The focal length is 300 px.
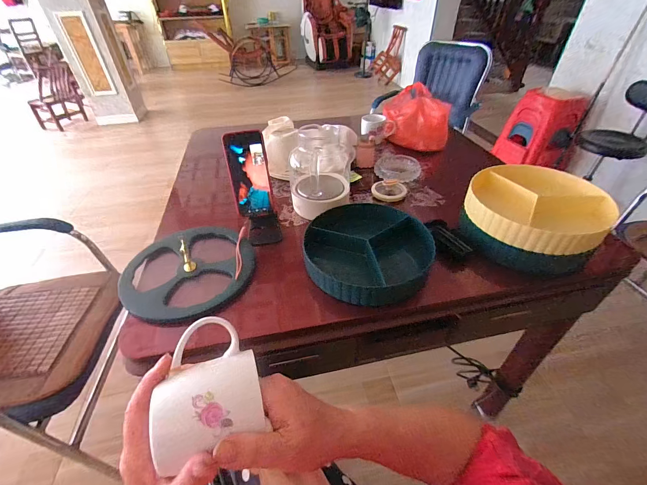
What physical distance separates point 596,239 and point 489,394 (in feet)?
2.43

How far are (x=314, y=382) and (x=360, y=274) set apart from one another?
0.77 meters

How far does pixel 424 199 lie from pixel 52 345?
105.8 centimetres

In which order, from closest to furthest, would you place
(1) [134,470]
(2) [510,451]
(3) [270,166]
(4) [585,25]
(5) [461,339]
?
(1) [134,470], (2) [510,451], (5) [461,339], (3) [270,166], (4) [585,25]

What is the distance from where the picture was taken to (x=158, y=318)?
19.53 inches

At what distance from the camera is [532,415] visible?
101.9cm

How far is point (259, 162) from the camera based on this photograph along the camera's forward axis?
58.4 centimetres

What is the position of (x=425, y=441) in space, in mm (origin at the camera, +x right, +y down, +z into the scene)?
(104, 202, 305)

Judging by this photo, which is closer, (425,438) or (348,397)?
(425,438)

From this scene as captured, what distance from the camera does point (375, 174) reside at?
839mm

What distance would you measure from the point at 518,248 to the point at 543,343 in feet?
1.54

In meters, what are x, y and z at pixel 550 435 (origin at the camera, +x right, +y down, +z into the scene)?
(0.777, 0.660, 1.024)

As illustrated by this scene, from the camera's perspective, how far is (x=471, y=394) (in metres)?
1.09

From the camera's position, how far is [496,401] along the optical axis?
3.321ft

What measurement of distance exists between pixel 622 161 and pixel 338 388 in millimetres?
1953

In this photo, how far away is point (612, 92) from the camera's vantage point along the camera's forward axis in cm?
176.3

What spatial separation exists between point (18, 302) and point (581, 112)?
9.931 ft

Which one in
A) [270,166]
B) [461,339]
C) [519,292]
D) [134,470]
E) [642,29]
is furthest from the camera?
[642,29]

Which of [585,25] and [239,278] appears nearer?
[239,278]

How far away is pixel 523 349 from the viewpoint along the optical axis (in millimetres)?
875

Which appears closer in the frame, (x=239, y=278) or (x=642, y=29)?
(x=239, y=278)

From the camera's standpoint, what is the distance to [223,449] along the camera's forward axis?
20.7 centimetres

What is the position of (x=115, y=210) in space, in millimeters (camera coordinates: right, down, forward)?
(-1489, -231, 2134)
